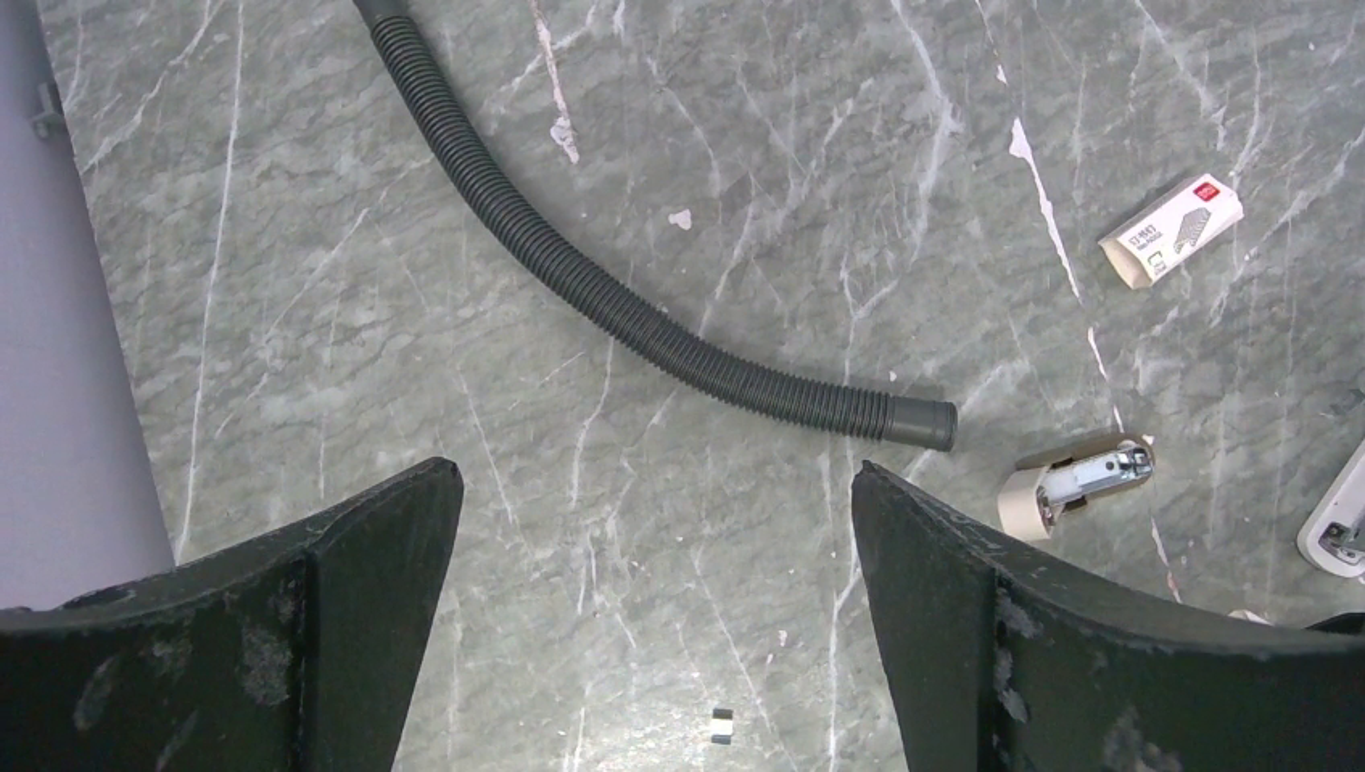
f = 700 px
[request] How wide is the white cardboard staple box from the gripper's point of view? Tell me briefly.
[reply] Approximately 3.0 cm.
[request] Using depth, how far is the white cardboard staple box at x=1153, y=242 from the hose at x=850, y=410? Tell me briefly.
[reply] Just about 16.5 cm.
